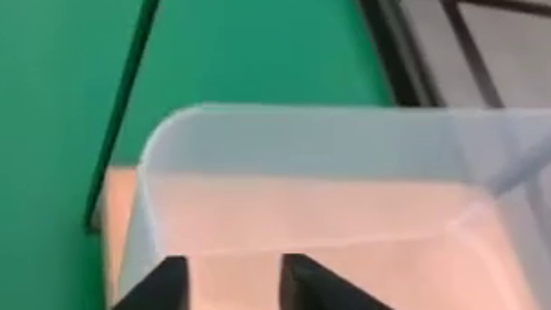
the point at x=453, y=24 range from camera:
2.067 metres
spatial distance the point at x=402, y=267 to the point at x=458, y=212:
0.044 metres
distance the point at x=259, y=31 to the point at x=550, y=10:
2.270 metres
closer to viewer the point at x=259, y=31 vs the point at x=550, y=10:
the point at x=259, y=31
closer to camera (the point at x=374, y=6 vs the point at x=402, y=267):
the point at x=402, y=267
depth at the point at x=458, y=212:
0.283 metres
